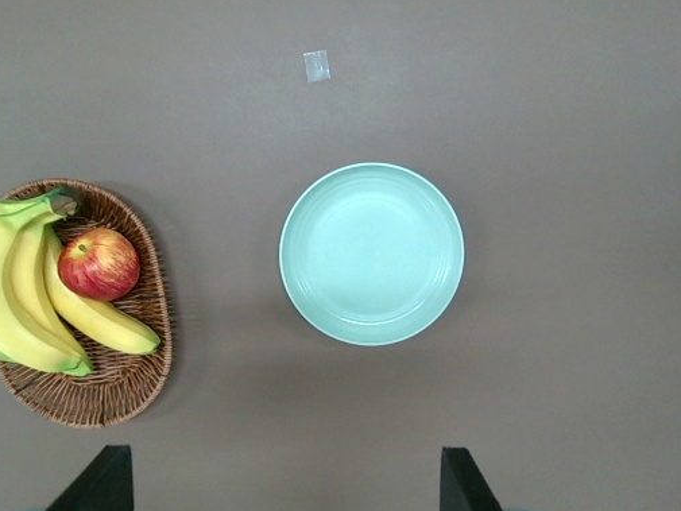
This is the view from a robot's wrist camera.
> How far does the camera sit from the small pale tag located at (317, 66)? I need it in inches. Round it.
approx. 22 in
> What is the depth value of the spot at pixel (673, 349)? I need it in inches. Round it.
approx. 24 in
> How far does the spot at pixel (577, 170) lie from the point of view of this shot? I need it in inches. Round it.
approx. 23 in
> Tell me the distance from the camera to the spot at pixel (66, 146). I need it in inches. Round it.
approx. 22 in
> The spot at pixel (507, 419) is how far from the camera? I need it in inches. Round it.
approx. 24 in
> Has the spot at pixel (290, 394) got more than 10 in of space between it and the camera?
yes
